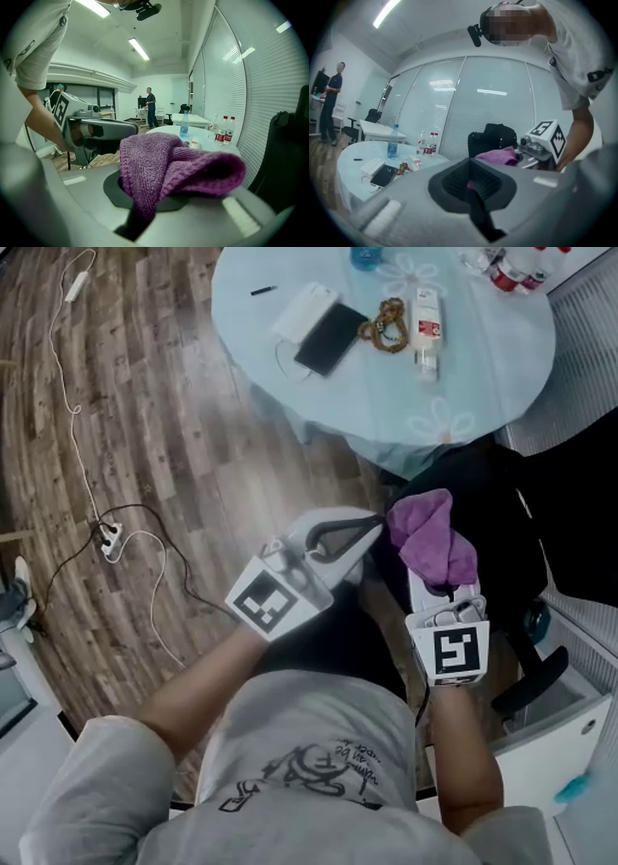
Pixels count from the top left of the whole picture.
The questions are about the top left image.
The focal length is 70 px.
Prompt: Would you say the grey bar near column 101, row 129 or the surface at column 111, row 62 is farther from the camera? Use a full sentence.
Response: Between the grey bar near column 101, row 129 and the surface at column 111, row 62, the more distant from the lens is the surface at column 111, row 62.

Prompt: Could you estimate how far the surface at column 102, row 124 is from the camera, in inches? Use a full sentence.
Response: The camera is separated from the surface at column 102, row 124 by 3.9 in.

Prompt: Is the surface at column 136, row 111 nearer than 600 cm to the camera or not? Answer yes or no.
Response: Yes

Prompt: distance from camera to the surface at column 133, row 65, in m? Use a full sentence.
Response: The surface at column 133, row 65 lies at roughly 3.621 m from the camera.

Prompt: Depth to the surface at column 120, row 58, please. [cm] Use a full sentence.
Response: From the lens, the surface at column 120, row 58 is about 270.8 cm away.

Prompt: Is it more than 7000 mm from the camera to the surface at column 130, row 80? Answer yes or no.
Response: No

